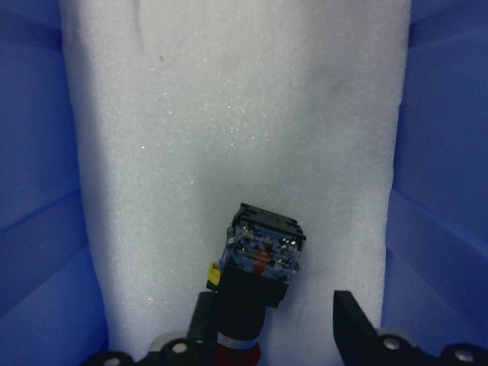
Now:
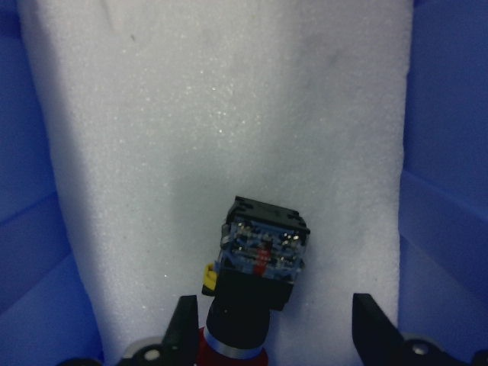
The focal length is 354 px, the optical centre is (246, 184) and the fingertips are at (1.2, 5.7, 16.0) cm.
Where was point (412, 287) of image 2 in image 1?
[396, 296]
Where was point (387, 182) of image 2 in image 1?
[377, 199]
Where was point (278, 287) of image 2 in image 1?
[275, 286]
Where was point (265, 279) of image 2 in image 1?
[263, 278]
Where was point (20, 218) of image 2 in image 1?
[45, 212]
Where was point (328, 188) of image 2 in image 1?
[324, 201]
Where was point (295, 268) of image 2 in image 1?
[291, 270]
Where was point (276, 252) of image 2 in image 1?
[275, 255]
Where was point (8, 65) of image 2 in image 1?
[48, 76]
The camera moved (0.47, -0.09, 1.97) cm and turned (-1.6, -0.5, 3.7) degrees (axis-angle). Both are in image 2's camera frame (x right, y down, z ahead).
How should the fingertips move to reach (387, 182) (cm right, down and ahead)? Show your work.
In image 1: (377, 199)
Lens distortion: small
With the camera's turn undone = (377, 199) rotated by (1.6, 0.5, -3.7) degrees = (381, 181)
Parallax in x = 381 - 387 = -6 px, too small to triangulate
Estimated depth ~ 17.0 cm
Right of the camera = (x - centre x) * depth / focal length = (387 - 246) * 17.0 / 354 = 6.8 cm
Down from the camera = (y - centre y) * depth / focal length = (182 - 184) * 17.0 / 354 = -0.1 cm
Offset = (right, down, depth) - fingertips = (6.8, -0.1, 17.0) - (1.2, 5.7, 16.0) = (5.6, -5.8, 1.0) cm
Between the fingers? no
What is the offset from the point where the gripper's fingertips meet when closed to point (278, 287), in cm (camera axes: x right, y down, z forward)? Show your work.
In image 1: (275, 286)
Lens distortion: small
With the camera's turn undone = (275, 286) rotated by (1.6, 0.5, -3.7) degrees = (284, 273)
Parallax in y = 273 - 287 = -14 px
Pixels from centre = 273 - 184 = 89 px
Depth = (focal length * move down - pixels from centre * move ahead) / parallax = (354 * (-0.09) - 89 * 1.97) / (-14) = (-31.86 - 175.33) / (-14) = -207.19 / (-14) = 14.8 cm
Right of the camera = (x - centre x) * depth / focal length = (278 - 246) * 14.8 / 354 = 1.3 cm
Down from the camera = (y - centre y) * depth / focal length = (287 - 184) * 14.8 / 354 = 4.3 cm
Offset = (right, down, depth) - fingertips = (1.3, 4.3, 14.8) - (1.2, 5.7, 16.0) = (0.1, -1.4, -1.2) cm
Between the fingers? maybe
